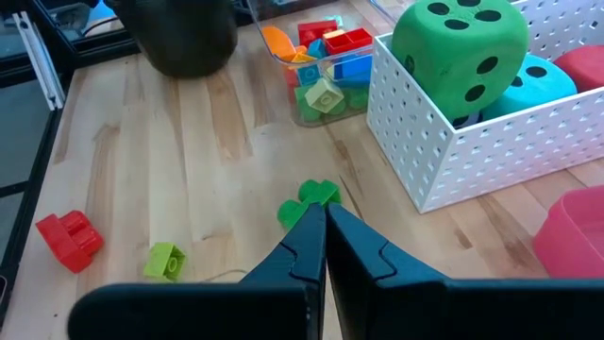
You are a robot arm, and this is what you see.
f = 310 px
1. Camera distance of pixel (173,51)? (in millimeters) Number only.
444
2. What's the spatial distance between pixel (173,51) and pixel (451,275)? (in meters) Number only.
0.450
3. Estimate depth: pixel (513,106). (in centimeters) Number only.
27.6
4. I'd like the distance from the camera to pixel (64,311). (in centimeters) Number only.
29.3
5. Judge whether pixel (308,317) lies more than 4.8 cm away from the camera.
no
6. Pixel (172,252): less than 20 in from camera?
yes
